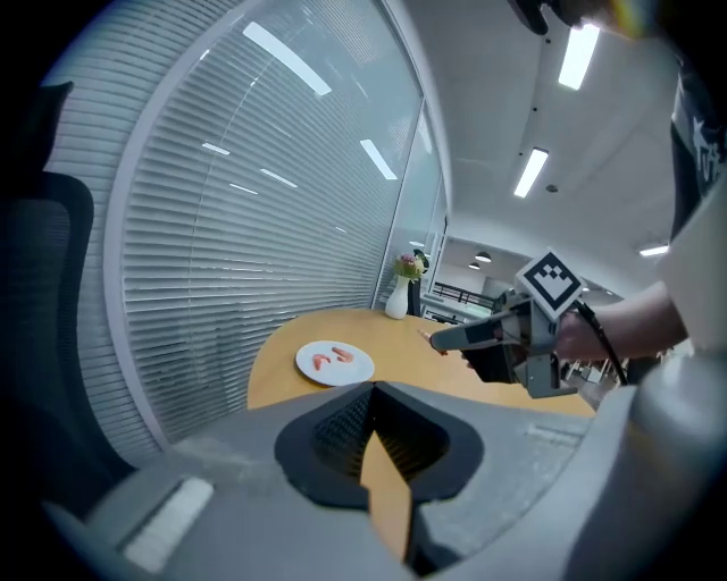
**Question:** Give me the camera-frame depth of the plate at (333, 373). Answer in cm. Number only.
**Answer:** 28.4

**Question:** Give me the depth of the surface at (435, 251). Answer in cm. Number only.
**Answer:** 284.2

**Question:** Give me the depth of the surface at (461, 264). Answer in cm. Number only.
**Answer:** 442.0

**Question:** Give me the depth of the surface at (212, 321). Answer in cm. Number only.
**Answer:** 34.5

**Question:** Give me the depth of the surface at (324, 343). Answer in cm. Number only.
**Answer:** 37.5

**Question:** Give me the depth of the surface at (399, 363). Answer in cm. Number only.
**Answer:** 38.0

